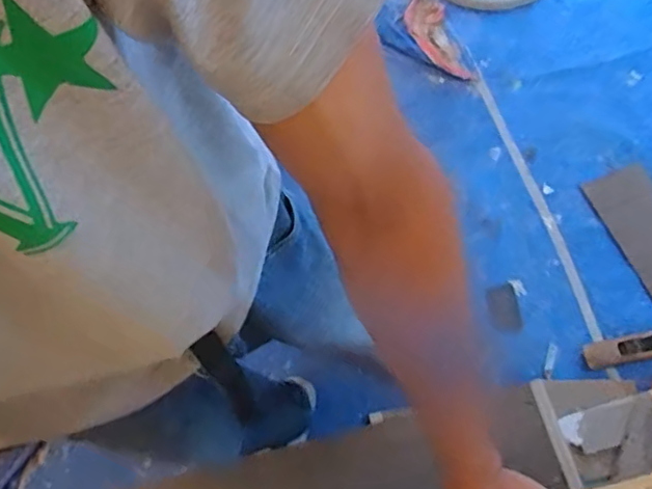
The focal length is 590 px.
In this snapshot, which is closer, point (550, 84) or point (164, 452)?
point (164, 452)

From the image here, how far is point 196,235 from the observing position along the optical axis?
289 mm

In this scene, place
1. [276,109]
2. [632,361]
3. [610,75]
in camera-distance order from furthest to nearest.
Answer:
[610,75] → [632,361] → [276,109]

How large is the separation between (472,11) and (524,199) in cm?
65.8

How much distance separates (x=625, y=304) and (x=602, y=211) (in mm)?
239

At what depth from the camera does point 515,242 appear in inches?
56.08

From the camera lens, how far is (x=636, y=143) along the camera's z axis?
1.524 metres

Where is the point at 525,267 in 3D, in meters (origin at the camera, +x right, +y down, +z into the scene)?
(0.472, 0.054, 1.395)

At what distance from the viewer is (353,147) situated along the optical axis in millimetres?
257

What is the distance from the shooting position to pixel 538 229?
1430 mm

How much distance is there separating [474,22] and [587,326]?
96.5 cm

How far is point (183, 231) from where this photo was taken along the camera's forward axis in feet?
0.912

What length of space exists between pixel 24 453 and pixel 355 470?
0.858 meters

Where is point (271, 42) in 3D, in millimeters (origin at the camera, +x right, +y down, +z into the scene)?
(-19, -70, 206)

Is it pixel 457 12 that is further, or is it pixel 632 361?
pixel 457 12

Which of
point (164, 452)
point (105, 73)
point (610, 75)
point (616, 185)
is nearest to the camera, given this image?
point (105, 73)

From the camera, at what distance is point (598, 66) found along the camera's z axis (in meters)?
1.649

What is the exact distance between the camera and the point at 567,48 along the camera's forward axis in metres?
1.691

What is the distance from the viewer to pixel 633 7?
68.71 inches

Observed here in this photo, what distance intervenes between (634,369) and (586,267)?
0.250 m

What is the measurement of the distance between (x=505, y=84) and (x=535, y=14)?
30.1 cm

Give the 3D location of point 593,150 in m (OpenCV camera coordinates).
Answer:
(0.683, -0.241, 1.505)

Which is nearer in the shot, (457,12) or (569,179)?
(569,179)
